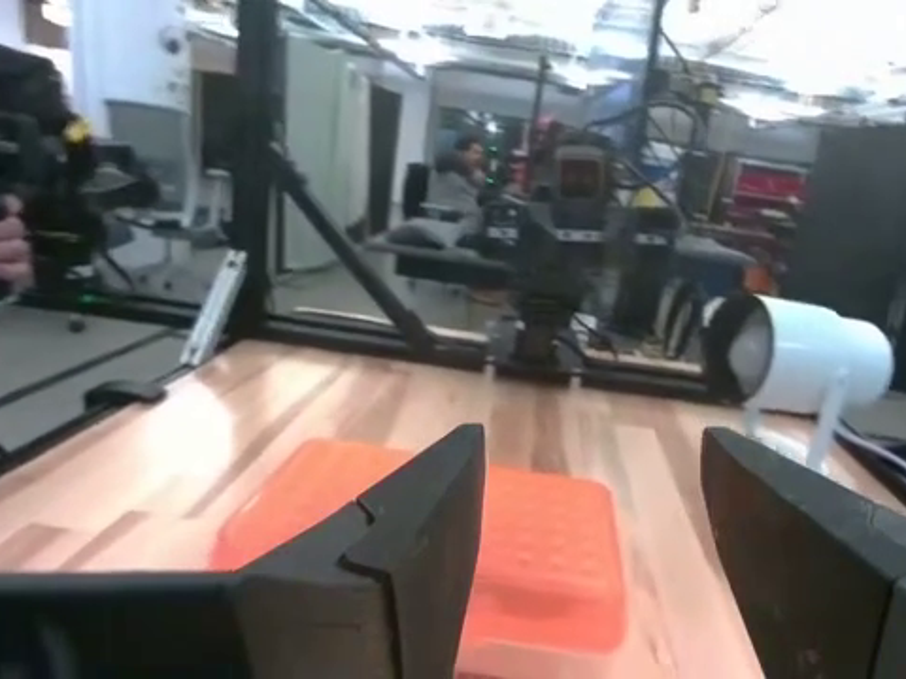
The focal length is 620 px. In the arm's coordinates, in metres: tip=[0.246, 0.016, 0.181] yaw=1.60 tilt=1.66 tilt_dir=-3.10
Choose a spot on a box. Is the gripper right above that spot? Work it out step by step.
Box: pixel (544, 551)
Going straight down, the gripper lands: below the picture
Offset right in the picture ≈ 0.020 m
Offset up in the picture ≈ 0.176 m
Picture right, in the arm's axes = (cos(yaw), sin(yaw)) = (cos(1.60), sin(1.60)) = (-0.029, 1.000)
Picture up, in the arm's axes = (-sin(yaw), cos(yaw)) = (-1.000, -0.029)
Move = offset right * picture right + offset up * picture up = 0.020 * (-0.029, 1.000) + 0.176 * (-1.000, -0.029) = (-0.177, 0.015) m
Target = tip + move = (0.246, 0.016) + (-0.177, 0.015) = (0.069, 0.031) m
Length of the move = sqrt((-0.177)^2 + 0.015^2) = 0.178 m
Lined up (within 0.02 m)? 0.178 >= 0.02, so no
